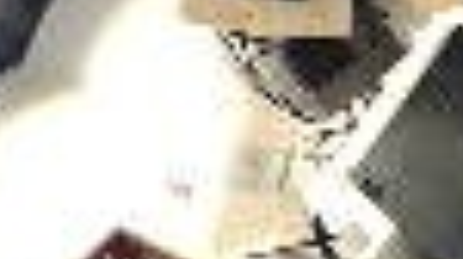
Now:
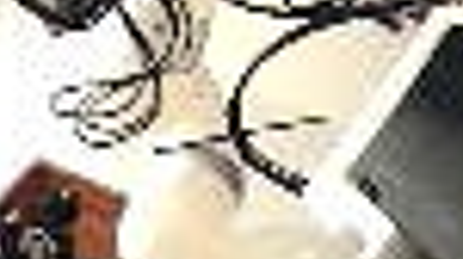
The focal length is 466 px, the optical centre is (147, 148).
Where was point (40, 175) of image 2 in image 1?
[120, 243]
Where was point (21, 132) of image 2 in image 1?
[105, 201]
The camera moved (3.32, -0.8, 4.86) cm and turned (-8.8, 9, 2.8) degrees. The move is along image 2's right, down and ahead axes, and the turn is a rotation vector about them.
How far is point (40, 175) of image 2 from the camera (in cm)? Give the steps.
Match in image 1: (120, 243)
Lens distortion: small
Corrected for the turn = (120, 243) rotated by (8.8, -9, -2.8) degrees = (49, 174)
Shift in x = 49 − 40 = 9 px, too small to triangulate
Depth ≈ 176.1 cm
